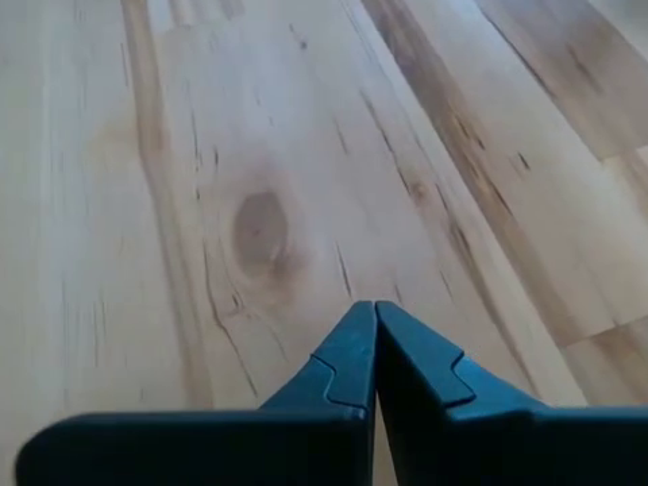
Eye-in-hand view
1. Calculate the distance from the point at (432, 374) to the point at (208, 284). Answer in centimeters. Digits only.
7.8
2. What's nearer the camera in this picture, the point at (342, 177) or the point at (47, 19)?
point at (342, 177)
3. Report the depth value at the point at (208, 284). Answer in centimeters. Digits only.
12.7
